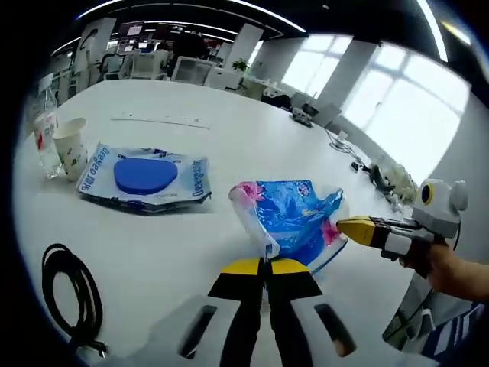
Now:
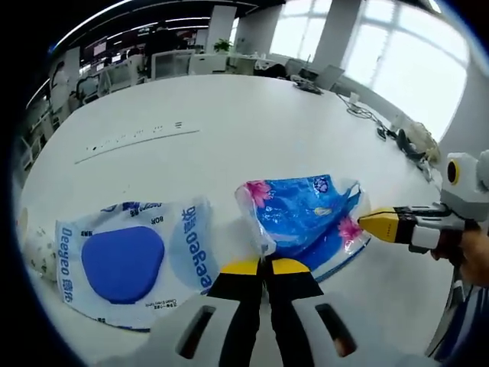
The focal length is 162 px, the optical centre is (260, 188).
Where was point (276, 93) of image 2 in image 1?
[272, 119]
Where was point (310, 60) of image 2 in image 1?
[315, 97]
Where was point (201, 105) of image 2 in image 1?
[213, 112]
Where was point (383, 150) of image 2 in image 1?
[350, 176]
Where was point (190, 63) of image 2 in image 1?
[208, 75]
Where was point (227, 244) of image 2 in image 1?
[213, 183]
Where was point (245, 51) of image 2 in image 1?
[259, 76]
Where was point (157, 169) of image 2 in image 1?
[179, 140]
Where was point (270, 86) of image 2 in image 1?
[271, 112]
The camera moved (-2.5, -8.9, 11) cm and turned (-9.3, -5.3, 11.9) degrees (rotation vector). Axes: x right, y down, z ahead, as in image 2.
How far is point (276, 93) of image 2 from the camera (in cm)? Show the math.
Same point in image 1: (272, 119)
Lens distortion: too large to triangulate
Estimated depth ≈ 52.4 cm
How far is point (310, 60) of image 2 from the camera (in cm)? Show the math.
Same point in image 1: (315, 97)
Lens distortion: too large to triangulate
Estimated depth ≈ 208.7 cm
